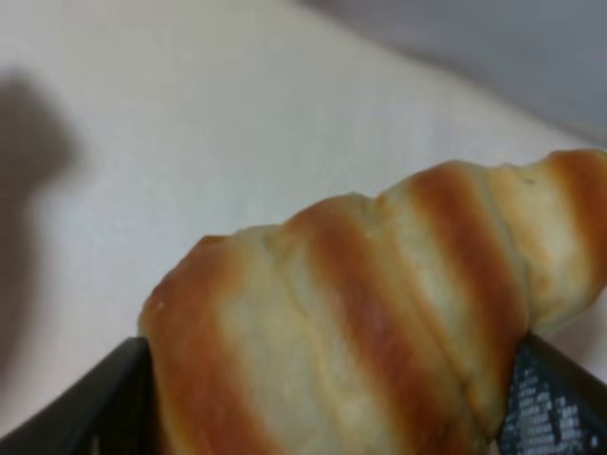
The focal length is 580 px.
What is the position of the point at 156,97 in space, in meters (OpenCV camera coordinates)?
(-0.053, -0.047, 0.206)

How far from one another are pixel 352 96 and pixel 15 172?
11.9 centimetres

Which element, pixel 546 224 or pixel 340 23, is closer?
pixel 546 224

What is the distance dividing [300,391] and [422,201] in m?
0.040

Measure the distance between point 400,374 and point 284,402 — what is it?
0.018 metres

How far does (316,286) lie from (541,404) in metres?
0.041

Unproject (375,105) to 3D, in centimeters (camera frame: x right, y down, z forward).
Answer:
(2.5, -4.4, 20.6)

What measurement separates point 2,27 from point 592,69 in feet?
0.679

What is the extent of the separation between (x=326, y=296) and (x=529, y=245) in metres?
0.040

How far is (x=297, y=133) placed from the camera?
0.669 ft

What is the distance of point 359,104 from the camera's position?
20.6 cm

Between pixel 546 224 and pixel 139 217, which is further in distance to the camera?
pixel 139 217

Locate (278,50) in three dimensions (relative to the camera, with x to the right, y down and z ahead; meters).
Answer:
(-0.010, -0.064, 0.210)

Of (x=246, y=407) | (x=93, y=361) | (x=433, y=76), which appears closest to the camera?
(x=246, y=407)

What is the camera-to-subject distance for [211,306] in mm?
95

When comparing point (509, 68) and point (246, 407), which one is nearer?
point (246, 407)

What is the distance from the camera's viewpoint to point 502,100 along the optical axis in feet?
0.687

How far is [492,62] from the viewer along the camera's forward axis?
8.11 inches

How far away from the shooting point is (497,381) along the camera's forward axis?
99mm

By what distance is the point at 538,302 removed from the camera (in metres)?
0.105

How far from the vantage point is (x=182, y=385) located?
0.303 ft

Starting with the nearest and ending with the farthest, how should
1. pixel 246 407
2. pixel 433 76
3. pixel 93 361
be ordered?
pixel 246 407 → pixel 93 361 → pixel 433 76

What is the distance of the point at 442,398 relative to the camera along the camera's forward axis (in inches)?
3.53
